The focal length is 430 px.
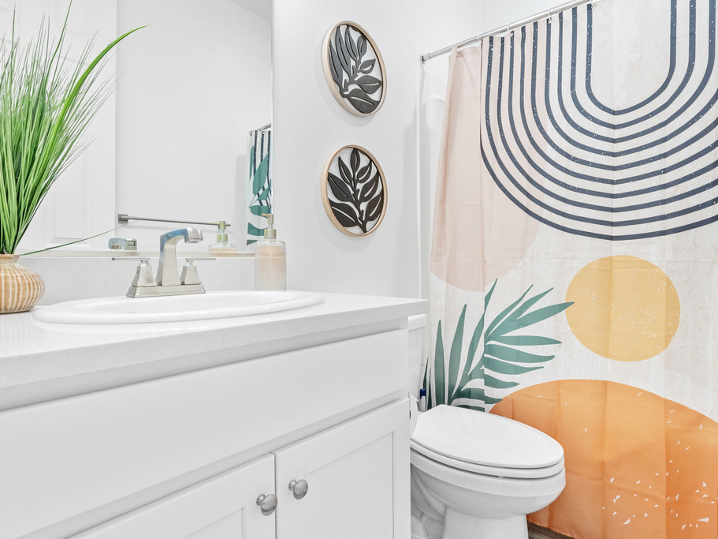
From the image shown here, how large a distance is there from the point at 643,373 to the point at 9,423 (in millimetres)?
1457

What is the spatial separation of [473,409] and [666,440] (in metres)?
0.58

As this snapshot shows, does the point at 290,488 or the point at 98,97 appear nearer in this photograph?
the point at 290,488

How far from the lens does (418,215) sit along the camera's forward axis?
1777 millimetres

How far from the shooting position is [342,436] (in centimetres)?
75

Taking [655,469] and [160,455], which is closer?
[160,455]

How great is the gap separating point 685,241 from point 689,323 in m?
0.23

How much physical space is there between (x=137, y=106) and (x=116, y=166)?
0.15m

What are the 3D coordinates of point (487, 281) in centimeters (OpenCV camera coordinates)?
(46, 4, 154)

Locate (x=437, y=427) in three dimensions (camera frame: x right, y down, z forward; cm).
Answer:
(25, 50, 135)

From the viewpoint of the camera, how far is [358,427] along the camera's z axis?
2.57 feet

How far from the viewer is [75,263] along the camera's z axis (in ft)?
2.82

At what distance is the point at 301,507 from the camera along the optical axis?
68cm

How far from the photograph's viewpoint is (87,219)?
0.87 m

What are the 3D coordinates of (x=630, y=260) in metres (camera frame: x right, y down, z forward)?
(0.81, -0.03, 1.27)

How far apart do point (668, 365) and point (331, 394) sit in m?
1.06

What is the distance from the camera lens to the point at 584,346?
1.36 m

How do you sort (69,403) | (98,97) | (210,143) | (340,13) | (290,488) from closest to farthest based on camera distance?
(69,403)
(290,488)
(98,97)
(210,143)
(340,13)

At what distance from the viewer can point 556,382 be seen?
4.63 feet

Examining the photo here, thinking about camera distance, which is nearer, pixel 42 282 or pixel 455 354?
pixel 42 282

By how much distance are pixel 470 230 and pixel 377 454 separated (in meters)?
0.96

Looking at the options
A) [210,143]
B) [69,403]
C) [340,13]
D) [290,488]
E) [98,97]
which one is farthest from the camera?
[340,13]

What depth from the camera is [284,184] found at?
1247mm
